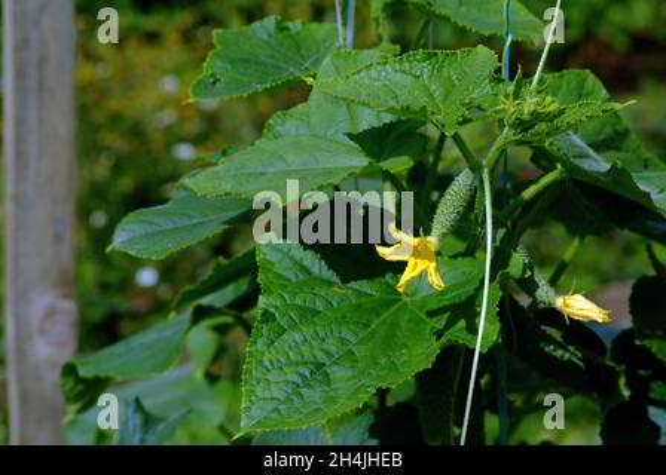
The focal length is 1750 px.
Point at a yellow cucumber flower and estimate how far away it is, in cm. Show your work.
Pixel: (414, 257)
Edges: (388, 229), (443, 285)
Size in the image = √((443 − 388)² + (285 − 229)²) = 78 px
Physical size ≈ 4.2 cm
Distance from the camera = focal length × physical size / size in the image = 1750 × 4.2 / 78 = 94.2 cm
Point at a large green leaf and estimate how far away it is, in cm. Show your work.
Pixel: (335, 337)
Edges: (246, 373), (477, 281)
Size in the image = √((477 − 246)² + (373 − 281)²) = 249 px
Physical size ≈ 13.6 cm
Distance from the camera = focal length × physical size / size in the image = 1750 × 13.6 / 249 = 95.6 cm
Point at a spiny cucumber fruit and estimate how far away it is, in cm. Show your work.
Pixel: (454, 204)
Edges: (434, 236), (471, 171)
Size in the image = √((471 − 434)² + (236 − 171)²) = 75 px
Physical size ≈ 4.2 cm
Distance from the camera = focal length × physical size / size in the image = 1750 × 4.2 / 75 = 98.0 cm
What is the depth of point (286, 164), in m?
0.998
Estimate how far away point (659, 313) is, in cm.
113.6
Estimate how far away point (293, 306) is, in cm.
97.4
